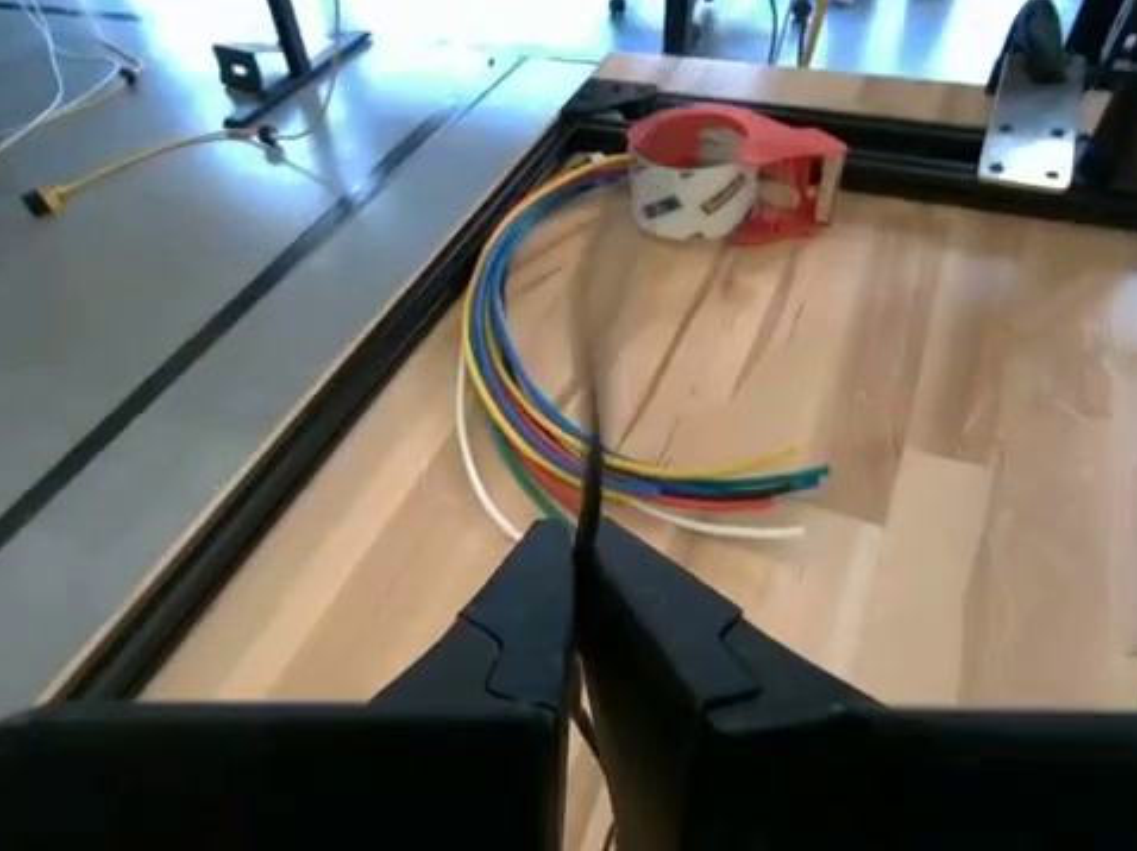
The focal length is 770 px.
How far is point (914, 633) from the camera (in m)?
0.314
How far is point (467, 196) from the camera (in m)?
2.142
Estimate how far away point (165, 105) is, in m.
2.737
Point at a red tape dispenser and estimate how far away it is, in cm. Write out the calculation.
Position in the image: (731, 172)
Endpoints: (631, 167), (838, 181)
Apparent span = √((838 - 631)² + (181 - 167)²) = 207 px
Real span ≈ 12.7 cm
Depth = focal length · real span / apparent span = 770 · 12.7 / 207 = 47.2 cm
